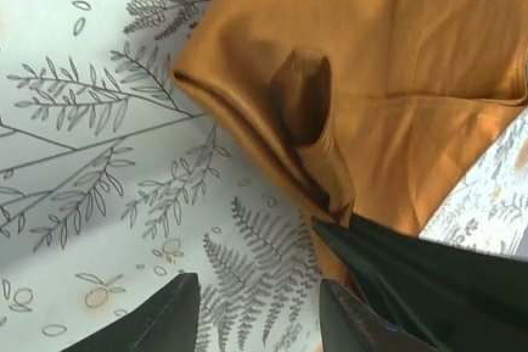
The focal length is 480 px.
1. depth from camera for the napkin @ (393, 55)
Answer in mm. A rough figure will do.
The camera is 231 millimeters from the napkin @ (393, 55).
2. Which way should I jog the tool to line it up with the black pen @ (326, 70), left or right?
I'd need a view that shows the black pen, and this one doesn't.
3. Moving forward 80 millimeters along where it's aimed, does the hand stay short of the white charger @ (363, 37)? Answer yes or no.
I can't tell, because I don't see any white charger.
